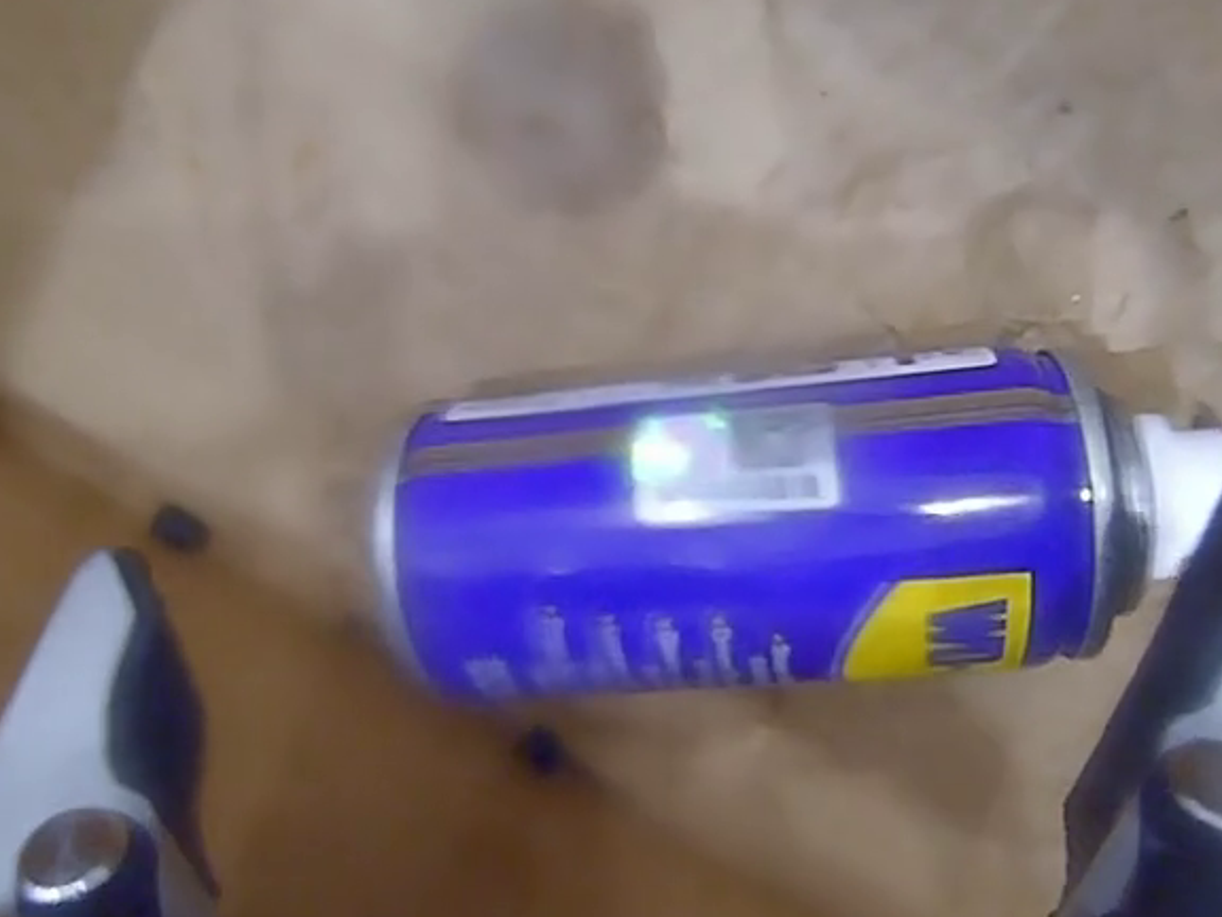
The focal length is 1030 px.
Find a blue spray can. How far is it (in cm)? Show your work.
Location: (756, 542)
Endpoints: (794, 371), (821, 682)
Size in pixels = √((821 - 794)² + (682 - 371)²) = 312 px
Real size ≈ 4.1 cm
Depth = focal length · real size / size in pixels = 1030 · 4.1 / 312 = 13.5 cm
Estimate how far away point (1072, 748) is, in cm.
18.5
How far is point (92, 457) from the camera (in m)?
0.181
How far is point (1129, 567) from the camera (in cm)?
12.6
